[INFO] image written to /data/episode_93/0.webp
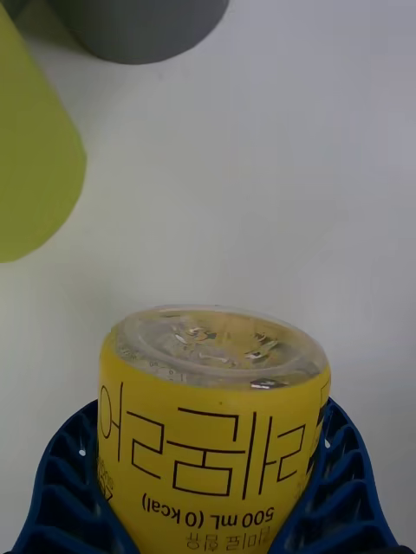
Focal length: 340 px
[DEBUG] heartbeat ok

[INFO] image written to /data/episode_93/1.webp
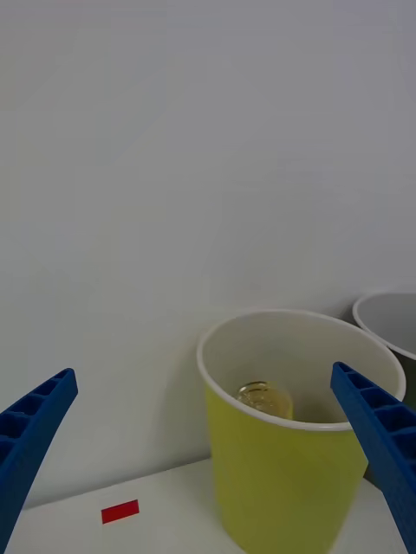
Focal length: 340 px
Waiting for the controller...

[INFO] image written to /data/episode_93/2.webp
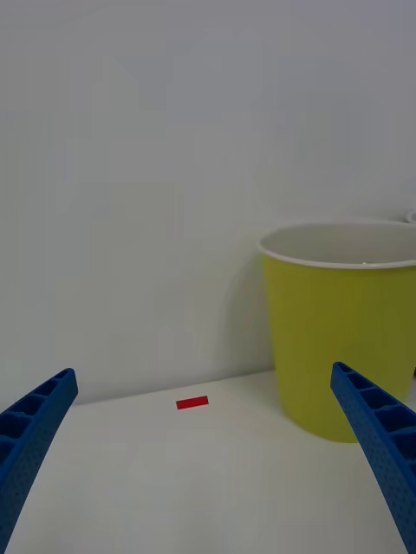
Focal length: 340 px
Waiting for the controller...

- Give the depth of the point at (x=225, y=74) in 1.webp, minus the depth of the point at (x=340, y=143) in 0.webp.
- 0.080 m
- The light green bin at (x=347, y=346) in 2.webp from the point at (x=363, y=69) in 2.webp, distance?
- approximately 0.355 m
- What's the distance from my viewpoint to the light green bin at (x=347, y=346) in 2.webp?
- approximately 0.346 m
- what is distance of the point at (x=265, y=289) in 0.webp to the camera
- approximately 0.247 m
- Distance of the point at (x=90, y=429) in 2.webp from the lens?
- approximately 0.464 m
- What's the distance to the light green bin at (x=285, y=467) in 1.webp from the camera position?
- approximately 0.300 m
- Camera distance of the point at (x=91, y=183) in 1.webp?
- approximately 0.331 m
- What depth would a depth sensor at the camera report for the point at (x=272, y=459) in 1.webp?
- approximately 0.298 m
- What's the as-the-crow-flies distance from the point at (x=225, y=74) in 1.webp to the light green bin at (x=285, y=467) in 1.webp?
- approximately 0.382 m
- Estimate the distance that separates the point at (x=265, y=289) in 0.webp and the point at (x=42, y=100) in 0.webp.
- approximately 0.188 m
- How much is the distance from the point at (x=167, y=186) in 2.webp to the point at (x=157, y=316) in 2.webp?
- approximately 0.182 m
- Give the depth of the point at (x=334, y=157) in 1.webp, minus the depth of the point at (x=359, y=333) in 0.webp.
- 0.183 m
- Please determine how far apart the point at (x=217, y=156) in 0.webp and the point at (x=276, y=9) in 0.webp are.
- approximately 0.148 m
